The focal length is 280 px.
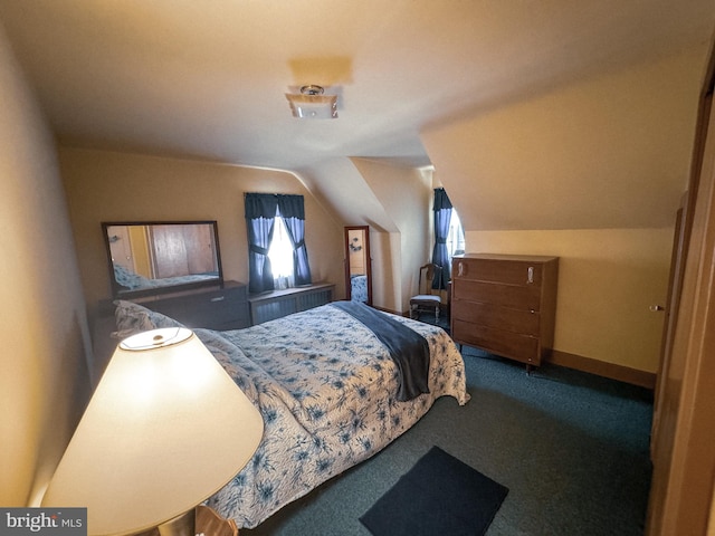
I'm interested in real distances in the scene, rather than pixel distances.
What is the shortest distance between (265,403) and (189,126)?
90.8 inches

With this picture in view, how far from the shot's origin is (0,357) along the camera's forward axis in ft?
2.12

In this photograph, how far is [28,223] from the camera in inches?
44.0

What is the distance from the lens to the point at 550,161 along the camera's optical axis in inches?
89.3

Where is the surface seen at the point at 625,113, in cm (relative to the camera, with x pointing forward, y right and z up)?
(179, 173, 100)

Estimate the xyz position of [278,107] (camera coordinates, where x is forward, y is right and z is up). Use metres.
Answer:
(2.02, -0.57, 1.17)

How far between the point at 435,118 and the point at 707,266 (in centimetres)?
217

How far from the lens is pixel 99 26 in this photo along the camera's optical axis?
117cm

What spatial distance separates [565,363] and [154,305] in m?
4.44

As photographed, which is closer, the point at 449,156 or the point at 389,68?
the point at 389,68

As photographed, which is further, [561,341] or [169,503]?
[561,341]

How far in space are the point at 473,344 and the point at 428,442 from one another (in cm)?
146

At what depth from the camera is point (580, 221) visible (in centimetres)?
266

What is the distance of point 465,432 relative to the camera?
204 centimetres

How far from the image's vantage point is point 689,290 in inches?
28.8

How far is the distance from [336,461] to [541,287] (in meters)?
2.28

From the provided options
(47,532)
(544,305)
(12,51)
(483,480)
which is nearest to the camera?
(47,532)

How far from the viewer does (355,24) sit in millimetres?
1206

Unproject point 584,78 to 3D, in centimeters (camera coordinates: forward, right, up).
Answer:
(167, 137, 114)

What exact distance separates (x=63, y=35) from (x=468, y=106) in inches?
89.3

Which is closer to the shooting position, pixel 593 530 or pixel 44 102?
pixel 593 530

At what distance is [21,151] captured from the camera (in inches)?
46.3

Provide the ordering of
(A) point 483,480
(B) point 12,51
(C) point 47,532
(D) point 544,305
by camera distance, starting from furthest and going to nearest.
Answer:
(D) point 544,305 → (A) point 483,480 → (B) point 12,51 → (C) point 47,532
